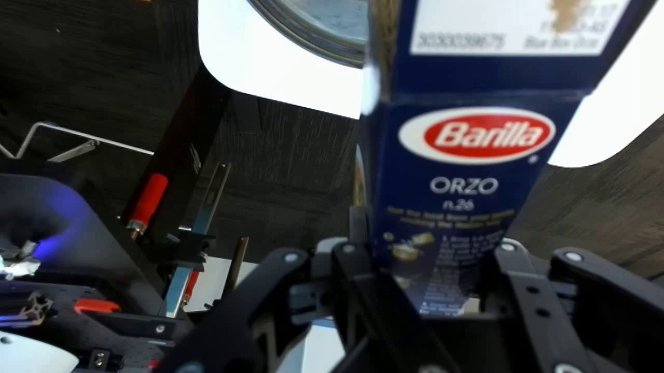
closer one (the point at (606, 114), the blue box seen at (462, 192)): the blue box seen at (462, 192)
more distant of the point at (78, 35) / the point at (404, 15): the point at (78, 35)
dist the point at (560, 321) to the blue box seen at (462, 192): 3.5 centimeters
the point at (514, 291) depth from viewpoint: 9.5 centimeters
